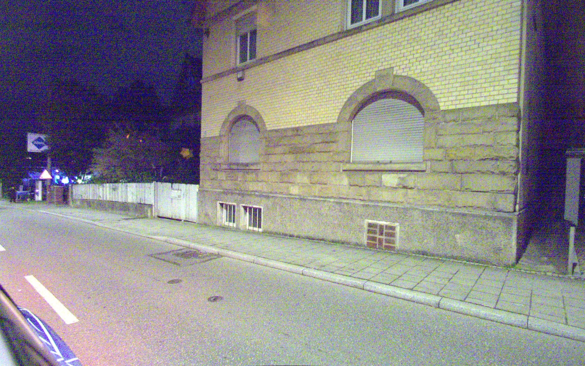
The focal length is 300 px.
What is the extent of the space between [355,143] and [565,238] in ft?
17.0

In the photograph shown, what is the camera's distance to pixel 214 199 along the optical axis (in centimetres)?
1031

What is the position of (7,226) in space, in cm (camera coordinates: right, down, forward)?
(-1136, 174, 1232)

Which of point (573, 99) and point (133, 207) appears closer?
point (133, 207)

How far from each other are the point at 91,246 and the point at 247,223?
4130 millimetres

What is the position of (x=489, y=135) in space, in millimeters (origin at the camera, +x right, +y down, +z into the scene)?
(3414, -760, 5160)

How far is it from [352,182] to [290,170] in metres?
1.91

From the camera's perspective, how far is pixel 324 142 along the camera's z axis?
24.3ft

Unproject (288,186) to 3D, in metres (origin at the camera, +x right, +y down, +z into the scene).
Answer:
(0.02, 0.12, 8.13)

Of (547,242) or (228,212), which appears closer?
(547,242)

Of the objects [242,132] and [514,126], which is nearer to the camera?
[514,126]

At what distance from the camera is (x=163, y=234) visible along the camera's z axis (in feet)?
29.5

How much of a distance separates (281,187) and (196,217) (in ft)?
14.5

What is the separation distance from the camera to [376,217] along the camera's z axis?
21.1ft

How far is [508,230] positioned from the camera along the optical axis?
493cm

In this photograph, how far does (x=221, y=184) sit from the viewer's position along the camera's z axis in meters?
10.1

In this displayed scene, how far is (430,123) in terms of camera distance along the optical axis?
5777mm

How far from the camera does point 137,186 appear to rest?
1432cm

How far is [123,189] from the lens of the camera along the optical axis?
50.8ft

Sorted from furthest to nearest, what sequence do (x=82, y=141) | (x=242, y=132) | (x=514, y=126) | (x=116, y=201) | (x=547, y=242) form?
(x=82, y=141) > (x=116, y=201) > (x=242, y=132) > (x=547, y=242) > (x=514, y=126)

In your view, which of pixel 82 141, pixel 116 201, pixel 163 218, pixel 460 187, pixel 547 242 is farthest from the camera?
pixel 82 141

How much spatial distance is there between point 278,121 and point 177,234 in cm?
437

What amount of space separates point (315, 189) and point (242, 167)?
2.81 meters
